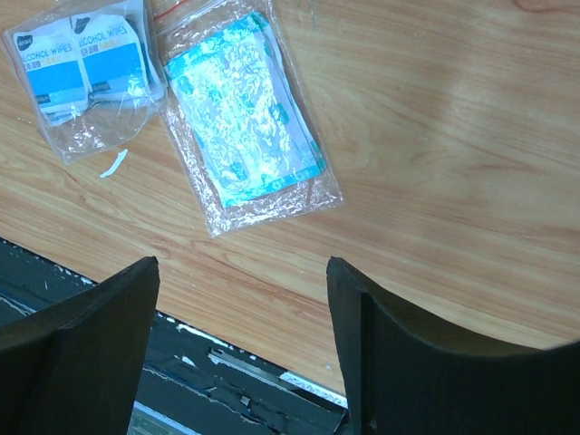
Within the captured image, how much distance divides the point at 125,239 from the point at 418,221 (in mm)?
201

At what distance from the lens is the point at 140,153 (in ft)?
0.802

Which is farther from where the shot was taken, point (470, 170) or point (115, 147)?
point (115, 147)

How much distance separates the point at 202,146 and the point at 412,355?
0.182 metres

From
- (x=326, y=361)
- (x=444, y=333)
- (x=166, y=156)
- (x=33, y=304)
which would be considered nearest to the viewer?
(x=444, y=333)

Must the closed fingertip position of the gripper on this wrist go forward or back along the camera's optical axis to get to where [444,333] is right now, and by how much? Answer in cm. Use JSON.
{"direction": "back", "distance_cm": 6.8}

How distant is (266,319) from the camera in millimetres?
271

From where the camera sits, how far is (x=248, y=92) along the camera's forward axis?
0.666 ft

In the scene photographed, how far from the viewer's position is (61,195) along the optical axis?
279 millimetres

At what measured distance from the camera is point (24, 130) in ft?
0.865

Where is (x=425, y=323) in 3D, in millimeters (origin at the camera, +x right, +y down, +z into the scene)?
(29, 23, 85)

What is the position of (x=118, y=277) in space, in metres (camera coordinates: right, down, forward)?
(-0.052, 0.018, 0.114)

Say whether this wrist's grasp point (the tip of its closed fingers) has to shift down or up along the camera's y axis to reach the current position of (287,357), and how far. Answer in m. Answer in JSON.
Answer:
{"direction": "down", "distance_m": 0.082}

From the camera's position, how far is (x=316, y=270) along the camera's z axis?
0.800 ft

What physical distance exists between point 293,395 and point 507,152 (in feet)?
0.721

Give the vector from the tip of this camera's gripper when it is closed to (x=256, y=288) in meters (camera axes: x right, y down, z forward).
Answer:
(-0.004, 0.029, 0.115)

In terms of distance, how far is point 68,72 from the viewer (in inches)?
8.81

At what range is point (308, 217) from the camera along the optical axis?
0.755 ft

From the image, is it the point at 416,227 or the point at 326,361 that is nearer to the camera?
the point at 416,227

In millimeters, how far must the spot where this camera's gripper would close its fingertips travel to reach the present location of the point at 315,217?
89

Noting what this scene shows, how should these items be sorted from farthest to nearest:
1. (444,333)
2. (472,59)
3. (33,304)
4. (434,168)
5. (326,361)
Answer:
(33,304)
(326,361)
(434,168)
(472,59)
(444,333)

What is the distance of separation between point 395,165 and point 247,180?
0.081 m

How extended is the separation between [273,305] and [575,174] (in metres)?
0.179

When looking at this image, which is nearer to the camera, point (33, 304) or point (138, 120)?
point (138, 120)

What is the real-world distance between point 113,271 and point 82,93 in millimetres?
138

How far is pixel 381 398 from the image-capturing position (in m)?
0.086

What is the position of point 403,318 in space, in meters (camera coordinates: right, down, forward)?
(0.025, 0.022, 0.088)
